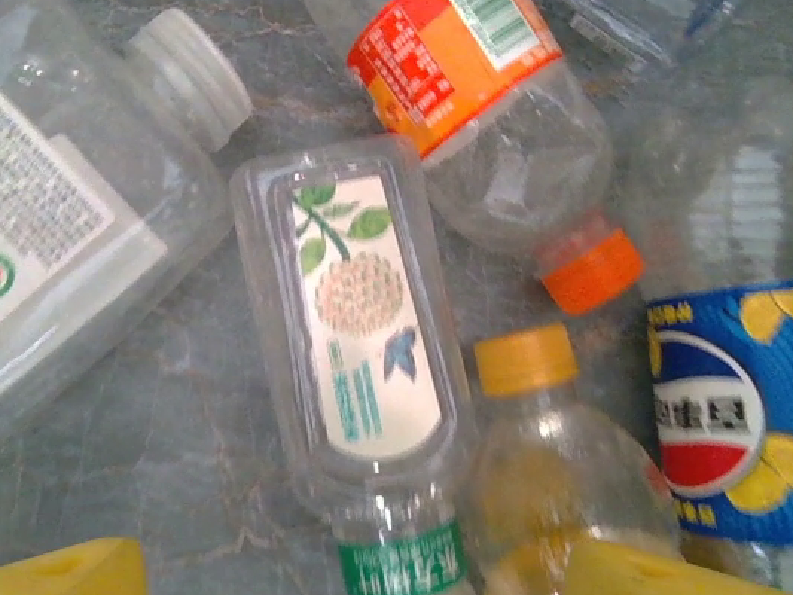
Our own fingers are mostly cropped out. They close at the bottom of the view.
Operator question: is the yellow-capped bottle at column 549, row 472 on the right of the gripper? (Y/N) Y.
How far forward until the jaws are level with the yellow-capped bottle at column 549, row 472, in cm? 7.4 cm from the fingertips.
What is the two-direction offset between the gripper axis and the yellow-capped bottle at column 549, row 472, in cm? Shift 5.9 cm to the right and 3.9 cm down.
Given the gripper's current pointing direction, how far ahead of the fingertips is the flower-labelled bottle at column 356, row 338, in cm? Estimated 7.4 cm.
